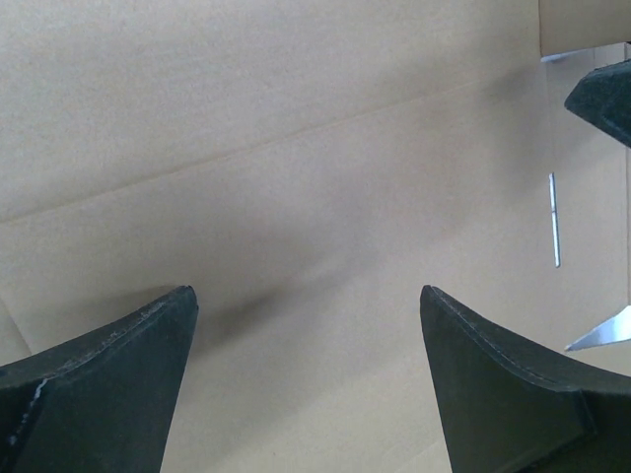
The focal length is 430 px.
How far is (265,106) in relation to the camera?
159 mm

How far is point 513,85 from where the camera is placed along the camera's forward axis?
0.703ft

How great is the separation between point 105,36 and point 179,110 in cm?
3.0

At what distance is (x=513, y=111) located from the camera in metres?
0.217

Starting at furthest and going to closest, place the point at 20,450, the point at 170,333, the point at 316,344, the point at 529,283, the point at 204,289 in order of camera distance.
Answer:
1. the point at 529,283
2. the point at 316,344
3. the point at 204,289
4. the point at 170,333
5. the point at 20,450

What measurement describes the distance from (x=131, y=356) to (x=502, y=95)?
20.3 centimetres

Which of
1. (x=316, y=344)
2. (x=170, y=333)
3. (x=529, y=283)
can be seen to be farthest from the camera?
(x=529, y=283)

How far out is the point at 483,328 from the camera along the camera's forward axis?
102mm

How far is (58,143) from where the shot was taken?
5.20 inches

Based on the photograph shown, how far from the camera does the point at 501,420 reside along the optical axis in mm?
81

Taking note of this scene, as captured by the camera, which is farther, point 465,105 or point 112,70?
point 465,105

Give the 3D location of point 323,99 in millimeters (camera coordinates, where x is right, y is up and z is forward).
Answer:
(3, 54, 169)

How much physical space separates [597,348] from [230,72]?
0.296 meters

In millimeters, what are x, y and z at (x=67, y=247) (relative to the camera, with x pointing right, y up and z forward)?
(-79, -4, 138)

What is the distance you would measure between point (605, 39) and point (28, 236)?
0.852 feet

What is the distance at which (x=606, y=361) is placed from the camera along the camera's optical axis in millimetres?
288

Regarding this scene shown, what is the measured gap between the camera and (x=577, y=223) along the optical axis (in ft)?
0.848

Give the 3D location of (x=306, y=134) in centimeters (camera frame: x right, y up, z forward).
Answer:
(-0.4, 4.0, 16.8)

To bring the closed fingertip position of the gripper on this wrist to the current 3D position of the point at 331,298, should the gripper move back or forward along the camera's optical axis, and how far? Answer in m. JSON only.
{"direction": "forward", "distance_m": 0.037}

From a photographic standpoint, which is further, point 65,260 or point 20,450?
point 65,260

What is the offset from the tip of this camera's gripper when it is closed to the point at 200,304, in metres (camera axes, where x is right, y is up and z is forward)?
(-0.040, -0.005, 0.012)

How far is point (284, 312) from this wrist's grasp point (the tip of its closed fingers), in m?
0.032

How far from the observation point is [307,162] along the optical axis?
17.0 cm

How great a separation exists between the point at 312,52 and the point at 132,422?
5.38 inches

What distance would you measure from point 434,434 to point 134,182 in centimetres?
20.0

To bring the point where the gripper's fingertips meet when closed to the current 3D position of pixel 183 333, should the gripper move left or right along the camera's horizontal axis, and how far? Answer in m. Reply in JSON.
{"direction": "left", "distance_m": 0.039}

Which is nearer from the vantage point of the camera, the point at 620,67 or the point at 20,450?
the point at 20,450
